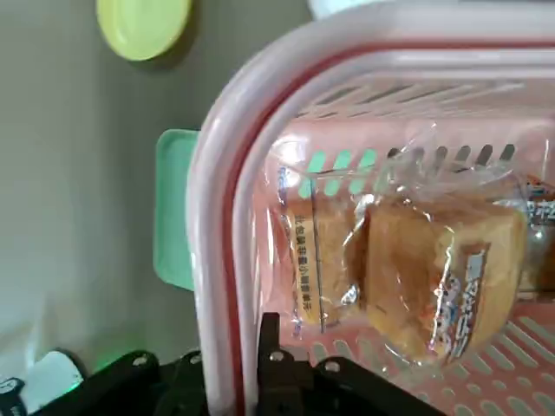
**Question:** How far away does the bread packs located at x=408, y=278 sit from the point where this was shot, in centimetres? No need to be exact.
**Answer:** 23 cm

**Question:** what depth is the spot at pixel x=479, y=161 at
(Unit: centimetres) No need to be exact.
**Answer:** 23 cm

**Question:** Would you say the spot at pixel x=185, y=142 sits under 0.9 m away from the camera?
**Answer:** Yes

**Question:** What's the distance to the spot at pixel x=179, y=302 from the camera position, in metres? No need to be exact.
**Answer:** 0.60 m

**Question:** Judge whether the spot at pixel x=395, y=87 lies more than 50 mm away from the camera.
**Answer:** Yes

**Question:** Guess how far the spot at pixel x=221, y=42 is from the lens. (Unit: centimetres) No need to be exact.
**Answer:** 50 cm

